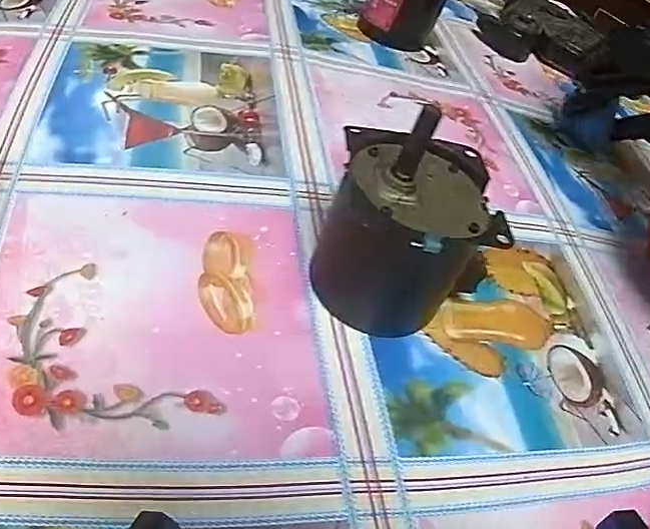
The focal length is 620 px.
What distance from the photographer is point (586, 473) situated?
223 millimetres

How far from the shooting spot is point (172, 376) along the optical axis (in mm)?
206

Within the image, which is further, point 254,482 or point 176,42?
point 176,42

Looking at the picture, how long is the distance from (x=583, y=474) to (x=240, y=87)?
26.9 cm

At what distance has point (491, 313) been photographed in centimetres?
27.2

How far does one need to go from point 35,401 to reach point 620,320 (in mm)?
275

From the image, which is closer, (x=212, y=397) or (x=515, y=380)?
(x=212, y=397)

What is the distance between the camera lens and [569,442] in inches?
9.13

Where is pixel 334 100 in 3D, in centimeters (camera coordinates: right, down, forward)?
(0.4, -9.8, 36.1)

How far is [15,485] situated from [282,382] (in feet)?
0.326

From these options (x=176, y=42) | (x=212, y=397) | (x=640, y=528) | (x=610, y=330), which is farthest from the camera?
(x=176, y=42)

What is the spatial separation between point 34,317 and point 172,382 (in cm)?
5.8

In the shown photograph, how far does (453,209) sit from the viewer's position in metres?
0.222

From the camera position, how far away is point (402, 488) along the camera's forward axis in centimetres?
19.8

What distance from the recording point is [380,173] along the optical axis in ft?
0.736

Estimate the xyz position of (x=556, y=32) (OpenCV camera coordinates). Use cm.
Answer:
(20.9, -22.4, 52.5)

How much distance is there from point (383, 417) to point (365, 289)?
0.048 meters

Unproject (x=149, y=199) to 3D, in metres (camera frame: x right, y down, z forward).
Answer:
(-0.077, -0.029, 0.263)

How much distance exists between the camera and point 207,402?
20.2 cm

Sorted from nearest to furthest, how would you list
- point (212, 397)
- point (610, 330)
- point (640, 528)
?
1. point (640, 528)
2. point (212, 397)
3. point (610, 330)

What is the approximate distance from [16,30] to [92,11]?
0.057m

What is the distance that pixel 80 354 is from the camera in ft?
0.662
